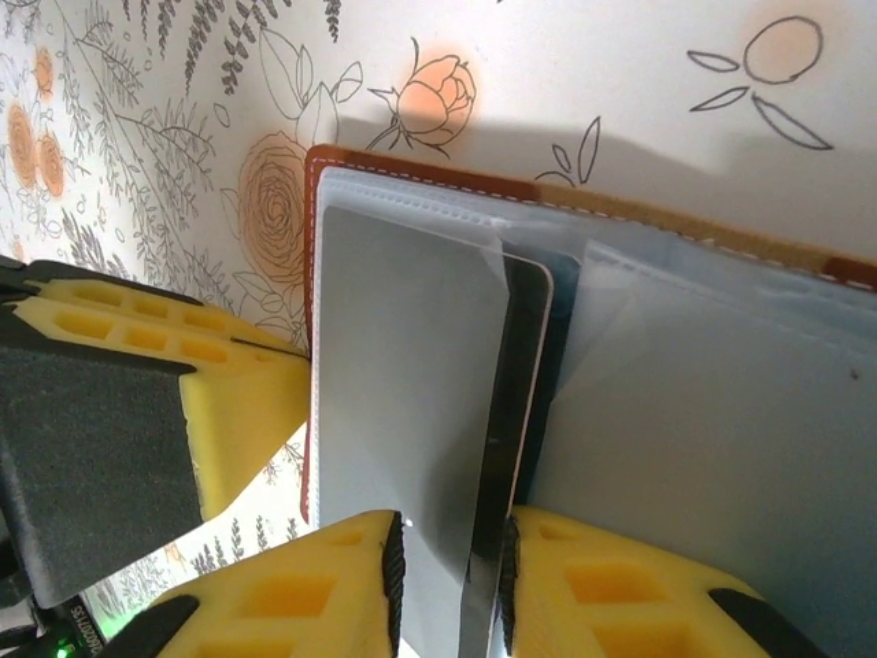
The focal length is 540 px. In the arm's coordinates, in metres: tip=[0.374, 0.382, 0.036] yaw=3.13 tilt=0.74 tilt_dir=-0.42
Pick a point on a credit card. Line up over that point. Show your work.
Credit card: at (518, 370)
Going straight down, the gripper lands at: (471, 517)
Offset right in the picture ~ 0.009 m
Offset up in the picture ~ 0.028 m
Picture right, in the arm's axes = (cos(yaw), sin(yaw)) = (cos(3.13), sin(3.13)) = (-1.000, 0.012)
Picture up, in the arm's axes = (-sin(yaw), cos(yaw)) = (-0.012, -1.000)
Move = offset right * picture right + offset up * picture up = 0.009 * (-1.000, 0.012) + 0.028 * (-0.012, -1.000) = (-0.009, -0.028) m
Target = tip + move = (0.374, 0.382) + (-0.009, -0.028) = (0.365, 0.354) m
Length of the move = sqrt((-0.009)**2 + (-0.028)**2) = 0.029 m
Lined up before moving (within 0.02 m)? 0.029 >= 0.02, so no
